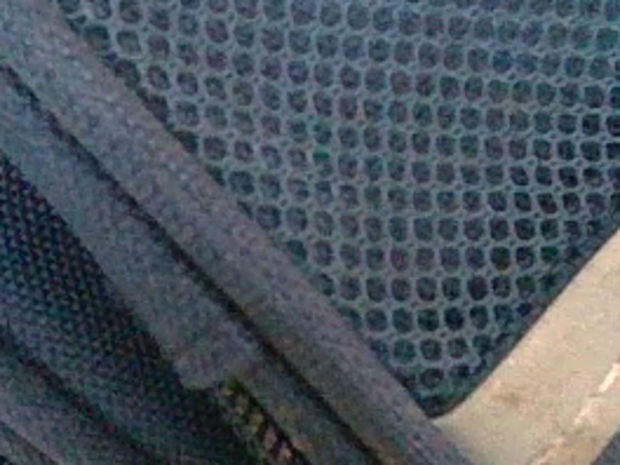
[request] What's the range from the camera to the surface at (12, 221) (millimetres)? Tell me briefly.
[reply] From the lens, the surface at (12, 221) is about 76 mm away.
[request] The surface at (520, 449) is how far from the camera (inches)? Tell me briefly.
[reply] The surface at (520, 449) appears at a camera distance of 3.1 in.
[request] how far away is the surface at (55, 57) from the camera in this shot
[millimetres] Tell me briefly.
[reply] Looking through the camera, the surface at (55, 57) is about 67 mm away.
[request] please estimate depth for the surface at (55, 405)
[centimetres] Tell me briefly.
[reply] The surface at (55, 405) has a depth from the camera of 7.9 cm.
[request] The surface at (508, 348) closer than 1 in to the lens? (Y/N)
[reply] N
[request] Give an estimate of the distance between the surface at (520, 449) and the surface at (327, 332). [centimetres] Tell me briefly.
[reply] As the crow flies, the surface at (520, 449) to the surface at (327, 332) is 2.0 cm.
